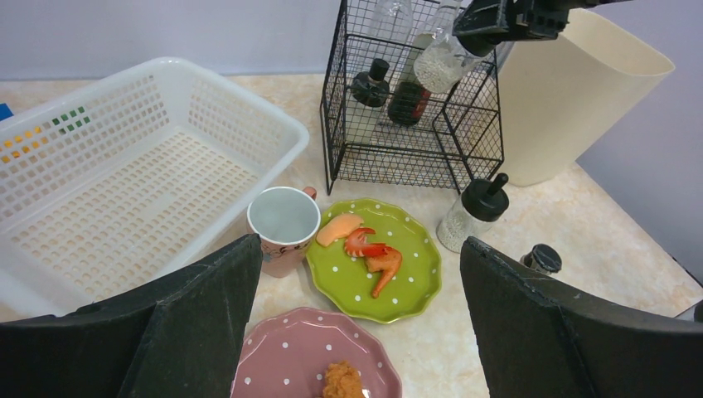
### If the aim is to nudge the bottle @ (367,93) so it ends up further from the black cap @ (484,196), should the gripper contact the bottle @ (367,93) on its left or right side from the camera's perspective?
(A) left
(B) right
(B) right

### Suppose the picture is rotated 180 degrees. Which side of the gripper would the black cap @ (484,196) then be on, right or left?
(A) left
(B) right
(A) left

